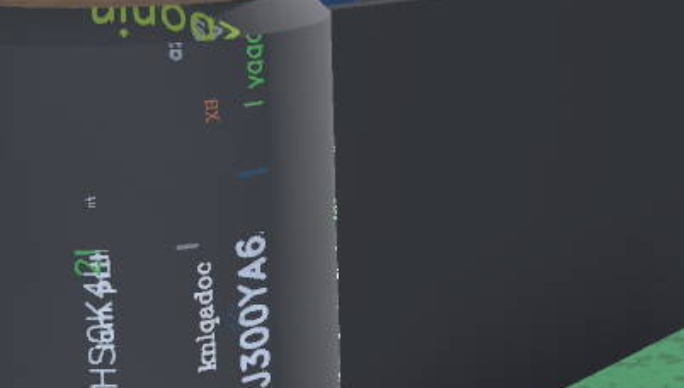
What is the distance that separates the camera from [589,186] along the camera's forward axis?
439mm

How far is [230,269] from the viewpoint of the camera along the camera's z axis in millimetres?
271

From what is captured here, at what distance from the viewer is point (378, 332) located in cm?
39.9

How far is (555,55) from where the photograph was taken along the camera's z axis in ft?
1.388

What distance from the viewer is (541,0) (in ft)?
1.368
